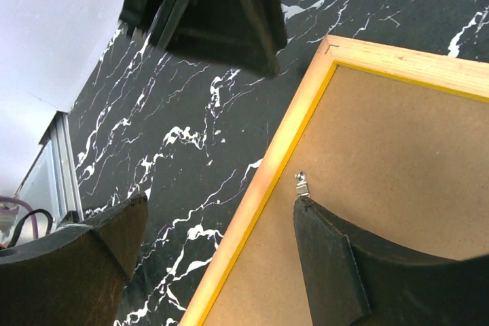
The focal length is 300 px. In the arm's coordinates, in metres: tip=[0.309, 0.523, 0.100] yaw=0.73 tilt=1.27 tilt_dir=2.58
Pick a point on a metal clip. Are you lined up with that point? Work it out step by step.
Metal clip: pixel (299, 176)
Where the gripper would land if it went straight down: (285, 213)
Offset right in the image ≈ 0.013 m
Offset up in the image ≈ 0.022 m
Image right, in the arm's axes = (cos(yaw), sin(yaw)) = (cos(0.73), sin(0.73)) = (0.745, 0.667)
Image up, in the arm's axes = (-sin(yaw), cos(yaw)) = (-0.667, 0.745)
Move = offset right × image right + offset up × image up = 0.013 × (0.745, 0.667) + 0.022 × (-0.667, 0.745) = (-0.005, 0.025) m
New position = tip + move = (0.309, 0.523) + (-0.005, 0.025) = (0.304, 0.548) m
Distance to move = √((-0.005)² + 0.025²) = 0.025 m
Lined up (within 0.02 m)? 0.025 ≥ 0.02, so no
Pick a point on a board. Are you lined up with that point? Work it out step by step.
Board: pixel (397, 134)
Where the gripper would land if it went straight down: (285, 213)
Offset right in the image ≈ 0.074 m
Offset up in the image ≈ 0.036 m
Image right, in the arm's axes = (cos(yaw), sin(yaw)) = (cos(0.73), sin(0.73)) = (0.745, 0.667)
Image up, in the arm's axes = (-sin(yaw), cos(yaw)) = (-0.667, 0.745)
Move = offset right × image right + offset up × image up = 0.074 × (0.745, 0.667) + 0.036 × (-0.667, 0.745) = (0.031, 0.076) m
New position = tip + move = (0.309, 0.523) + (0.031, 0.076) = (0.340, 0.599) m
Distance to move = √(0.031² + 0.076²) = 0.082 m
Lined up (within 0.02 m)? 0.082 ≥ 0.02, so no
